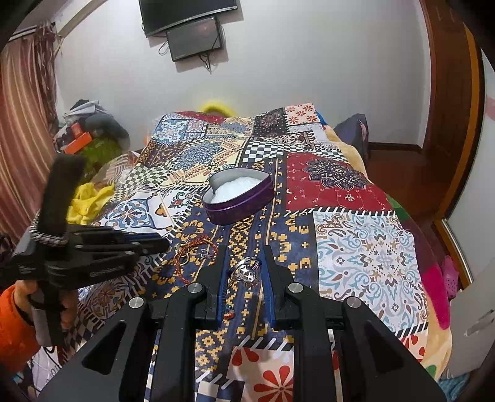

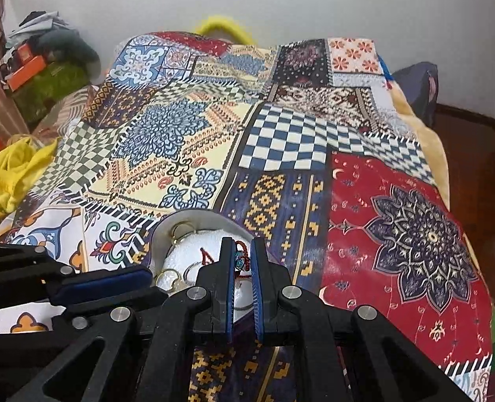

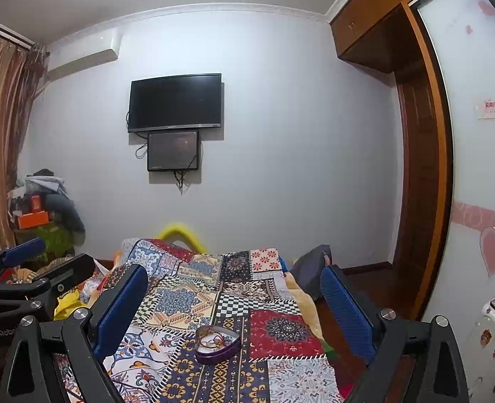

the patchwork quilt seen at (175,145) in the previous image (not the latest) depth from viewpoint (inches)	10
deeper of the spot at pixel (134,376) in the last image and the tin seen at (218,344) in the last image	tin seen at (218,344) in the last image
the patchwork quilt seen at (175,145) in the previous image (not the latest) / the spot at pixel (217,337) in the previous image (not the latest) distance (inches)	9
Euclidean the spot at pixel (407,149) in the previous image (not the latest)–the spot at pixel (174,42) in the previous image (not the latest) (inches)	23
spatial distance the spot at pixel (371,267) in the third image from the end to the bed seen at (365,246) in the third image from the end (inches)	1
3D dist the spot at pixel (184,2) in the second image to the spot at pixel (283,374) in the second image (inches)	58
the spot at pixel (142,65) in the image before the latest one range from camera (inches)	19
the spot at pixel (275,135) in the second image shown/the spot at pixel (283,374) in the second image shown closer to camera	spot at pixel (283,374) in the second image shown
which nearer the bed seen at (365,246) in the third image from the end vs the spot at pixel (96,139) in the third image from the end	bed seen at (365,246) in the third image from the end
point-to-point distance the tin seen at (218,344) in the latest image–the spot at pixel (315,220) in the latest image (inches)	60
